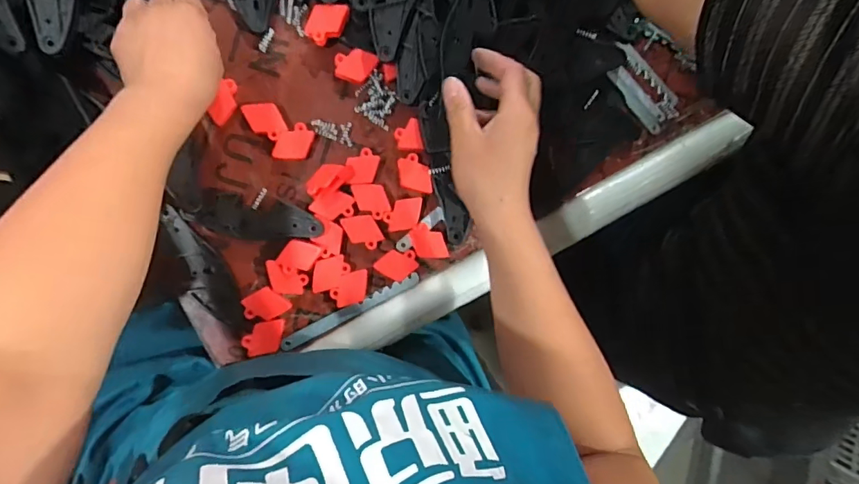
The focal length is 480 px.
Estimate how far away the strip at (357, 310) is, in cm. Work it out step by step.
Edge pixels: (281, 348), (418, 275)
Actual size ~ 15.3 cm
Size in the image = sqrt((418 - 281)**2 + (348 - 275)**2) = 155 px
Depth = focal length * actual size / size in the image = 480 * 15.3 / 155 = 47.4 cm
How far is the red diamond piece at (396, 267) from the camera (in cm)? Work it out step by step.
Edge pixels: (381, 274), (408, 253)
Actual size ~ 3.4 cm
Size in the image = sqrt((408 - 381)**2 + (274 - 253)**2) = 34 px
Depth = focal length * actual size / size in the image = 480 * 3.4 / 34 = 48.0 cm
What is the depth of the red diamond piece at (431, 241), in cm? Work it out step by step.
Edge pixels: (409, 231), (449, 256)
Actual size ~ 4.7 cm
Size in the image = sqrt((449 - 409)**2 + (256 - 231)**2) = 47 px
Depth = focal length * actual size / size in the image = 480 * 4.7 / 47 = 48.0 cm
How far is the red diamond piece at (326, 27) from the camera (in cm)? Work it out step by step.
Edge pixels: (304, 25), (344, 25)
Actual size ~ 3.8 cm
Size in the image = 344 - 304 = 40 px
Depth = focal length * actual size / size in the image = 480 * 3.8 / 40 = 45.6 cm
